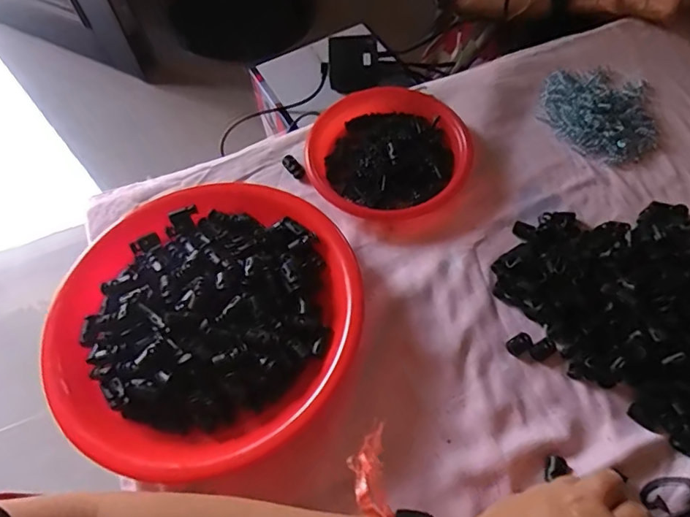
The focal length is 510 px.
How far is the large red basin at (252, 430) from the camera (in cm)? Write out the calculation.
Edge pixels: (42, 334), (361, 334)
Real size ≈ 27.3 cm
Size in pixels = 361 - 42 = 319 px
Distance = focal length · real size / size in pixels = 510 · 27.3 / 319 = 43.6 cm
